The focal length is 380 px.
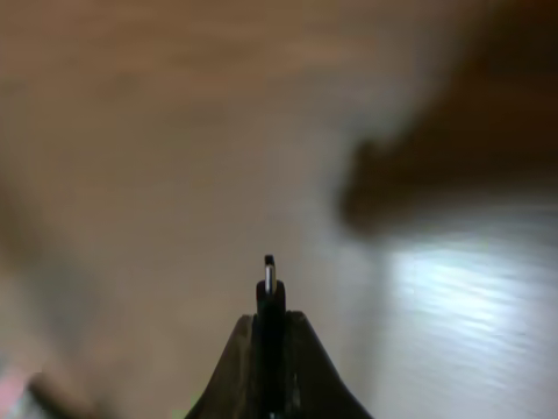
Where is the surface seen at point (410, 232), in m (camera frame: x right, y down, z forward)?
(0.034, 0.006, 0.099)

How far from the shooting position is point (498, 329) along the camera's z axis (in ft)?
0.326

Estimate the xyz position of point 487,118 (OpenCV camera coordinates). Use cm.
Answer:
(4.3, -1.9, 7.9)

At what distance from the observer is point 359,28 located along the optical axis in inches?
3.26

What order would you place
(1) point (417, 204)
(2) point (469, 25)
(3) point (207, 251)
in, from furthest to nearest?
(3) point (207, 251)
(1) point (417, 204)
(2) point (469, 25)

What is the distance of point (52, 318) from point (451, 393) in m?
0.300

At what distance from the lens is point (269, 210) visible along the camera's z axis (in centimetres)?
12.1

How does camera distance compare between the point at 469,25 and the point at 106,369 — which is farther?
the point at 106,369

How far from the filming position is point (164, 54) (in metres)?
0.114

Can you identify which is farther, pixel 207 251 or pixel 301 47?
pixel 207 251

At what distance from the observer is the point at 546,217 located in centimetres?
8.1

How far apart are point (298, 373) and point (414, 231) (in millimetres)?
50

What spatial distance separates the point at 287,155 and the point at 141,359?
0.627 ft

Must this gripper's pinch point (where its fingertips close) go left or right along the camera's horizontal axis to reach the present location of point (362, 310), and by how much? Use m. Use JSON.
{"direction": "right", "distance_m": 0.031}

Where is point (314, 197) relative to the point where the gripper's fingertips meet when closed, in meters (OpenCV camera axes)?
(0.015, -0.038, 0.015)

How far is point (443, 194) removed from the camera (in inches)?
3.56

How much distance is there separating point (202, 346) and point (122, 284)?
5.7cm

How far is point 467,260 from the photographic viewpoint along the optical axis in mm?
95

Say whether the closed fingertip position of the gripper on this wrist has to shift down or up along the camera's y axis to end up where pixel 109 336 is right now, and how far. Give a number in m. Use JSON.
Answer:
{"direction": "down", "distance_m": 0.052}

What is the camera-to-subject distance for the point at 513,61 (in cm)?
7.2

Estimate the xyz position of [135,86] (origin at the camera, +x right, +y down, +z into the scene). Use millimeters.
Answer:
(-49, -42, 127)

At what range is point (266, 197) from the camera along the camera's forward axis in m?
0.119

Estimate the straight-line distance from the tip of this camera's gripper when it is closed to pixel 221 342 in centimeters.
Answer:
8.7

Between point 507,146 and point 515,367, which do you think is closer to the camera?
point 507,146

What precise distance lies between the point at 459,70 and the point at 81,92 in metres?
0.133

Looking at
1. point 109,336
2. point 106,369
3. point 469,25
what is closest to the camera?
point 469,25

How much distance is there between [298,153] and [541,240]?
6.0 centimetres
